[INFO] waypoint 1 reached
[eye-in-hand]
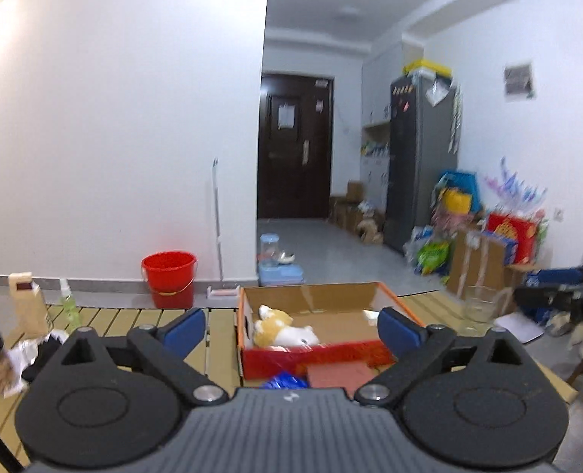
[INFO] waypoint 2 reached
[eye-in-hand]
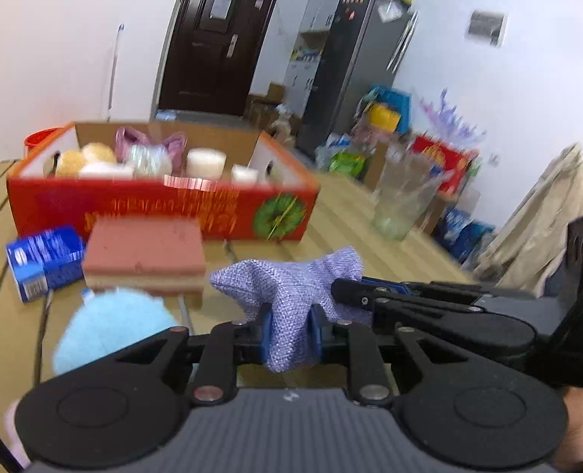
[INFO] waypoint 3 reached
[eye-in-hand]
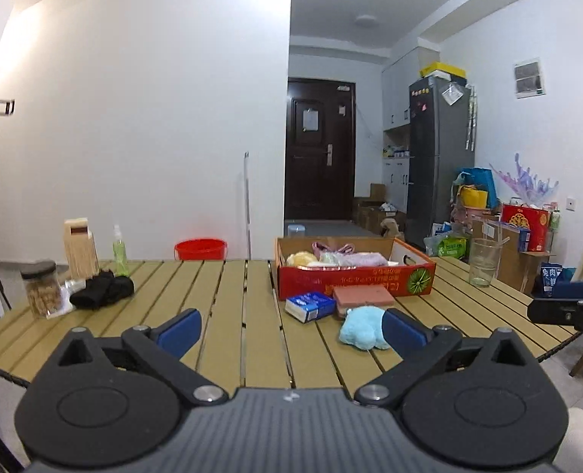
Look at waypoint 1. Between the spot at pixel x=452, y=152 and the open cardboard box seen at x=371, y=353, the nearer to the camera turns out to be the open cardboard box seen at x=371, y=353.
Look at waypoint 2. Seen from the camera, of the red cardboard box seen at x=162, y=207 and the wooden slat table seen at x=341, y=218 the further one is the wooden slat table.
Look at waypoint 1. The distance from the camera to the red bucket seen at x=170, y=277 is 1.43 meters.
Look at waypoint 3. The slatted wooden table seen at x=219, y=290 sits 0.57 meters from the camera.
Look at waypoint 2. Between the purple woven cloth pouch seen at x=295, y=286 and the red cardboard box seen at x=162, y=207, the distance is 0.16 meters.
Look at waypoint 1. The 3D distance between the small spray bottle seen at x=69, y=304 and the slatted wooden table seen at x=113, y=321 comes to 0.12 meters.
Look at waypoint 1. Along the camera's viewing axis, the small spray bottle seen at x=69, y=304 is 0.46 meters out.
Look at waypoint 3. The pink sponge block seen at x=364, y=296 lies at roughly 0.48 meters from the camera.
